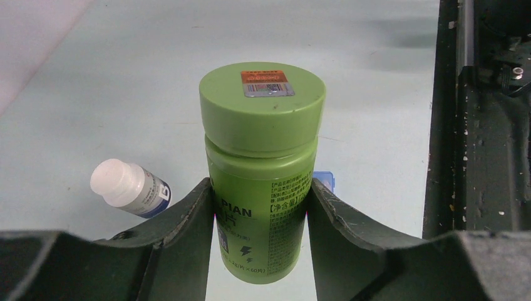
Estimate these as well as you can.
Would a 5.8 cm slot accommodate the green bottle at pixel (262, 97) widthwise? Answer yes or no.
yes
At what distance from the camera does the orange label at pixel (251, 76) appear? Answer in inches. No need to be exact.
about 4 in
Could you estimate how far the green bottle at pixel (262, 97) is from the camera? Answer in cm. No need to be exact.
about 10 cm
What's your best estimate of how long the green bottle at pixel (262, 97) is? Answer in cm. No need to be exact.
about 11 cm
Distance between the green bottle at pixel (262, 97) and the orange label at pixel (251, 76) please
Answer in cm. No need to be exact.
about 2 cm
